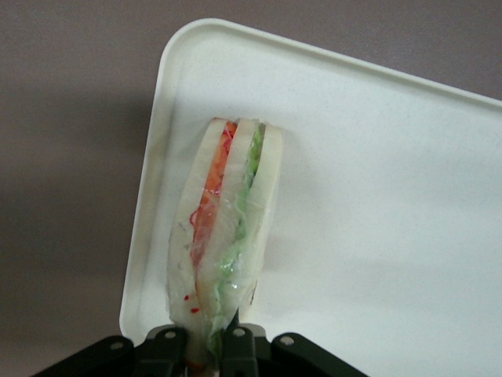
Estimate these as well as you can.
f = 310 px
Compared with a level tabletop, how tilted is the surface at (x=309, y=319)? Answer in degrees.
Roughly 1°
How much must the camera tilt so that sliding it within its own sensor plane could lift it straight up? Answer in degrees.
Roughly 74°
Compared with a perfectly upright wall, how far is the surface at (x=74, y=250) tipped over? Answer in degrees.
Roughly 90°
